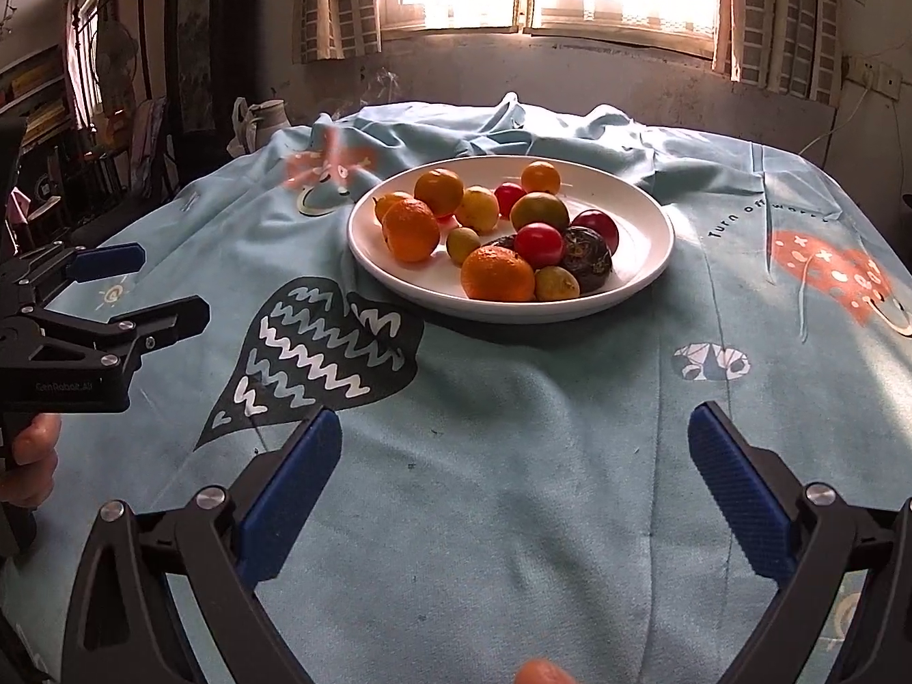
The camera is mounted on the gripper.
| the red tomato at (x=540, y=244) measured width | 1.2 inches |
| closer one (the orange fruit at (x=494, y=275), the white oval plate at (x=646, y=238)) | the orange fruit |
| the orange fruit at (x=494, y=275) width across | 1.7 inches |
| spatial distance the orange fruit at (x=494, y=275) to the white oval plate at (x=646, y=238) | 6.0 inches |
